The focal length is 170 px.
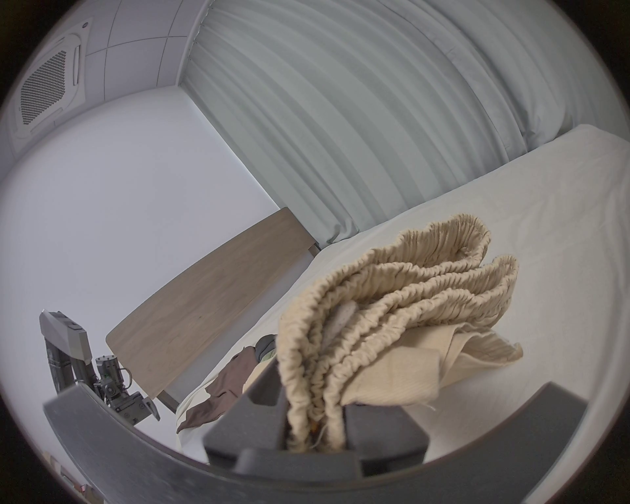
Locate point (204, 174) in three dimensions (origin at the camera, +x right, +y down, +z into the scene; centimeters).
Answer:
(-84.0, -59.4, 109.5)

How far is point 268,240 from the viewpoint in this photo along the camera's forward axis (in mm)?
1190

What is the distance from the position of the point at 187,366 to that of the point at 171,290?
0.40 metres

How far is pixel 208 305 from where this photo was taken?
81.9 centimetres

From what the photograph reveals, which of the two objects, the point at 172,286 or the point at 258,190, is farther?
the point at 258,190

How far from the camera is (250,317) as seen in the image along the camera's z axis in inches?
36.92

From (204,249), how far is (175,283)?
0.28 m

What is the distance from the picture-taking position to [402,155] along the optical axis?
753mm

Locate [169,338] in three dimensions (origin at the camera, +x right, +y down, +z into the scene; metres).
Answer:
(-0.733, 0.433, 0.638)

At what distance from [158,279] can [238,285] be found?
1.553ft

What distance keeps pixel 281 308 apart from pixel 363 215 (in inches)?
30.72

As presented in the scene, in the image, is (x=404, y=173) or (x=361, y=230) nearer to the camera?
(x=404, y=173)

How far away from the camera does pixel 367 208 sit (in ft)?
3.46

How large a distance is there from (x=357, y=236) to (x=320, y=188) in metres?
0.42

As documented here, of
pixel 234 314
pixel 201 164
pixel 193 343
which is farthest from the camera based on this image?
pixel 201 164

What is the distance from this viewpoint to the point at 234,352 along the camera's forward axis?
677 millimetres

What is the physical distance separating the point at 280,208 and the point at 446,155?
1208 millimetres

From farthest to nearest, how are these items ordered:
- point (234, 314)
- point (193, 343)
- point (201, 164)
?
point (201, 164)
point (234, 314)
point (193, 343)

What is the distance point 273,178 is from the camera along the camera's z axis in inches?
48.88

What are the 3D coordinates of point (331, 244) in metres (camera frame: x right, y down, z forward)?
(0.134, -0.062, 1.321)

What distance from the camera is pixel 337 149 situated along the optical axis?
0.92 metres

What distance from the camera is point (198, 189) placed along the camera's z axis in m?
1.04

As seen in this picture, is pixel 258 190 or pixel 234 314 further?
pixel 258 190
